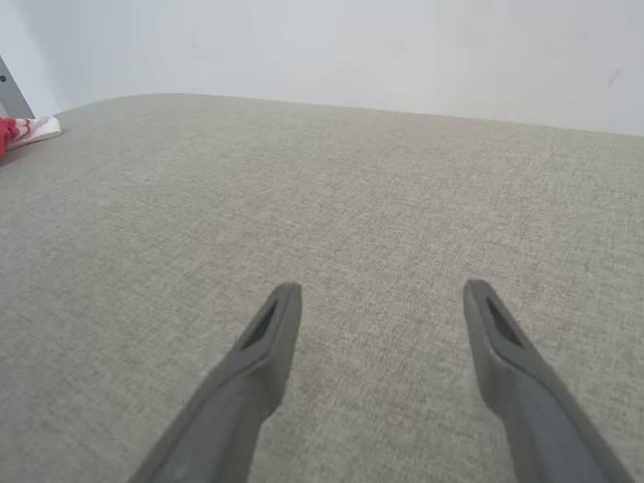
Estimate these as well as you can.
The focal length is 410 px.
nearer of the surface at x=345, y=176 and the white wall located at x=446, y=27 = surface at x=345, y=176
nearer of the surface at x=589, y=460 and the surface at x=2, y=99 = surface at x=589, y=460
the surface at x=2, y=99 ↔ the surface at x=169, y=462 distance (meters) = 1.168
